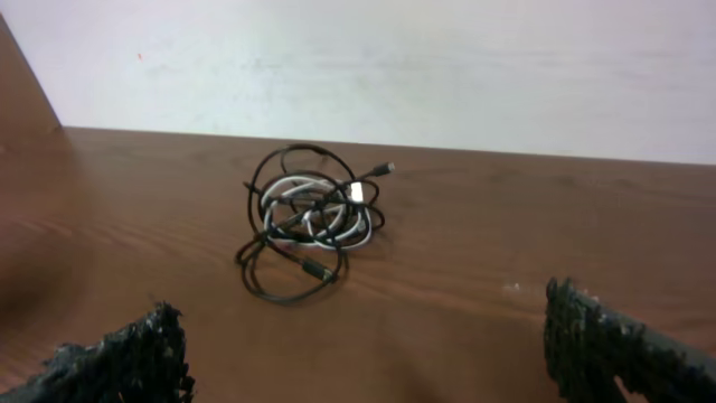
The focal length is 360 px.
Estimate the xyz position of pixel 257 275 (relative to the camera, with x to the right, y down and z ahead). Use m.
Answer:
(-0.108, 0.085, 0.404)

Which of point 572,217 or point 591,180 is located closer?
point 572,217

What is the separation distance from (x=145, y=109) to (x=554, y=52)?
803 millimetres

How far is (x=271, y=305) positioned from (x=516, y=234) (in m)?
0.287

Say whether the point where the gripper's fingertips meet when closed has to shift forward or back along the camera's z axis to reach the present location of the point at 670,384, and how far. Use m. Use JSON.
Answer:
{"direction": "back", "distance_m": 0.036}

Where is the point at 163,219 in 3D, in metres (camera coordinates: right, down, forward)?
(-0.273, 0.029, 0.517)

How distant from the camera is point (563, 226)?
0.427 metres

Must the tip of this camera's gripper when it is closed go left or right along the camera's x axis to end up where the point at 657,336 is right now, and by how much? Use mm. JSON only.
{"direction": "right", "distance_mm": 56}

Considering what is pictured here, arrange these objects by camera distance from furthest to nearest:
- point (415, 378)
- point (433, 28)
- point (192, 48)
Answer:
point (192, 48)
point (433, 28)
point (415, 378)

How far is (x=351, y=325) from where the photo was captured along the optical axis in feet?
1.107

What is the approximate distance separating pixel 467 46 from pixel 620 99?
22.7 cm

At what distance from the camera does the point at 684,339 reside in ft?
0.966

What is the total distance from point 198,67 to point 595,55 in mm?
670

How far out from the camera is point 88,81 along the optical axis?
0.817 meters

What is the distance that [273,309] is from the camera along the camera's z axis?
361 millimetres

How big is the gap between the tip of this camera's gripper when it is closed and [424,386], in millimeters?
225

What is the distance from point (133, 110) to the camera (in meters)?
0.819

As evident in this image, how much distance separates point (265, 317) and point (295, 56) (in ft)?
1.497

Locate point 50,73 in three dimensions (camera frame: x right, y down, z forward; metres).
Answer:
(-0.712, -0.296, 0.843)

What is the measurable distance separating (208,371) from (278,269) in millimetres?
127

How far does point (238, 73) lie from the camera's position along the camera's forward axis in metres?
0.683

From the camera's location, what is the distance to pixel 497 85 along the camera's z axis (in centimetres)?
55.1

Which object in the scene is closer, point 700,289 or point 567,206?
point 700,289

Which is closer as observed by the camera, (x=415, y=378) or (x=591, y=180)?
(x=415, y=378)

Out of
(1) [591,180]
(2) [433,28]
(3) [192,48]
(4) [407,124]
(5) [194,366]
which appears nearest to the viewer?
(5) [194,366]

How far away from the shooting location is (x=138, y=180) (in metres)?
0.630

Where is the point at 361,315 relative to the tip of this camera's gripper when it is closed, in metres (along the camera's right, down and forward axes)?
(0.007, 0.075, 0.251)
